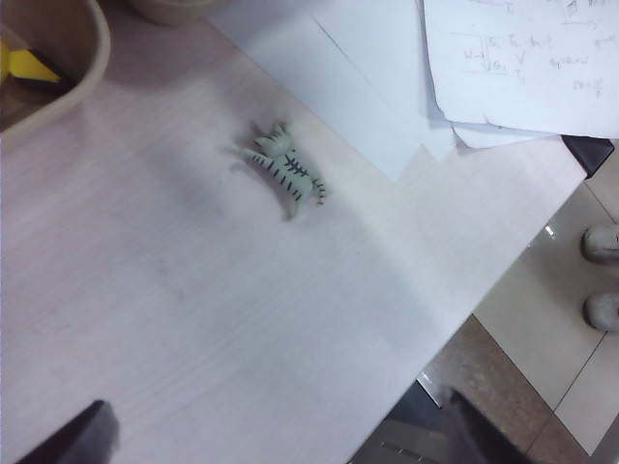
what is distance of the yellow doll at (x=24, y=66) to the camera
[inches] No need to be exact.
9 in

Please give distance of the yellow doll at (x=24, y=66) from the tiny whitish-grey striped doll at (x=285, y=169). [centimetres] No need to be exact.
14 cm

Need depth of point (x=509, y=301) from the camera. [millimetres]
1206 mm

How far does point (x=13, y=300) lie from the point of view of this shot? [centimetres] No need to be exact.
22 cm

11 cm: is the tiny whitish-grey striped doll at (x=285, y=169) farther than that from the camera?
yes

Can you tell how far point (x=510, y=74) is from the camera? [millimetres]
348 mm

